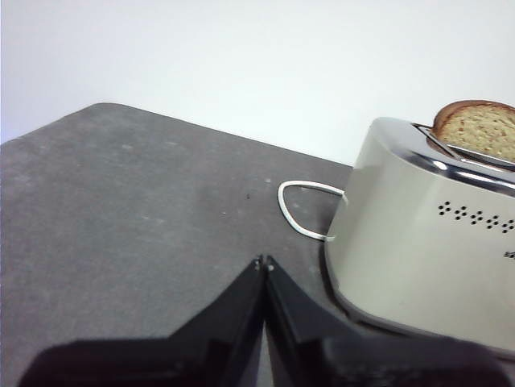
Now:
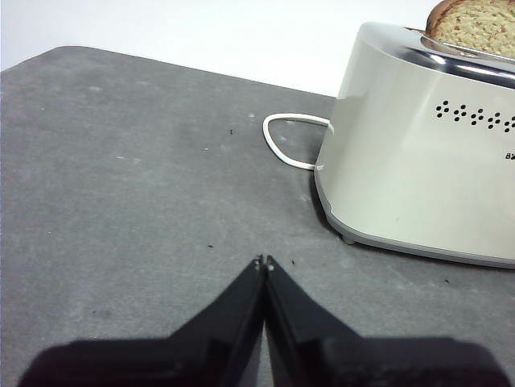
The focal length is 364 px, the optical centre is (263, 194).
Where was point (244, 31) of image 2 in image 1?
[267, 101]
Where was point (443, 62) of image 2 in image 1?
[445, 168]
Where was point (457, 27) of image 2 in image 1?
[461, 129]
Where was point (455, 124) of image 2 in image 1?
[456, 222]
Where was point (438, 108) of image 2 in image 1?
[441, 207]
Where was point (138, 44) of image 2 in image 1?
[169, 106]
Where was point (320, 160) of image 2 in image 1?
[332, 232]
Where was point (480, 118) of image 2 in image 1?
[479, 219]
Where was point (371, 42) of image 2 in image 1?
[380, 140]
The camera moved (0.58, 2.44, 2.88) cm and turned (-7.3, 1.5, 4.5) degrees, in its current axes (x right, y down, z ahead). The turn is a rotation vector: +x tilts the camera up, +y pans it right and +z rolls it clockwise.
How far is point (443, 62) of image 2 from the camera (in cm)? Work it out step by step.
Match in image 1: (445, 168)
Lens distortion: small
With the camera's turn undone = (445, 168) rotated by (7.3, -1.5, -4.5) degrees = (432, 107)
Parallax in y = 107 − 62 = 45 px
Pixels from centre = 107 − 194 = -87 px
Depth = (focal length × move down − pixels from centre × move ahead) ÷ parallax = (364 × 2.44 − (-87) × 2.88) ÷ 45 = (888.16 − (-250.56)) ÷ 45 = 1138.72 ÷ 45 = 25.3 cm
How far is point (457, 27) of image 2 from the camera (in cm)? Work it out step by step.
Match in image 1: (461, 129)
Lens distortion: small
With the camera's turn undone = (461, 129) rotated by (7.3, -1.5, -4.5) degrees = (448, 66)
Parallax in y = 66 − 27 = 39 px
Pixels from centre = 66 − 194 = -128 px
Depth = (focal length × move down − pixels from centre × move ahead) ÷ parallax = (364 × 2.44 − (-128) × 2.88) ÷ 39 = (888.16 − (-368.64)) ÷ 39 = 1256.8 ÷ 39 = 32.2 cm
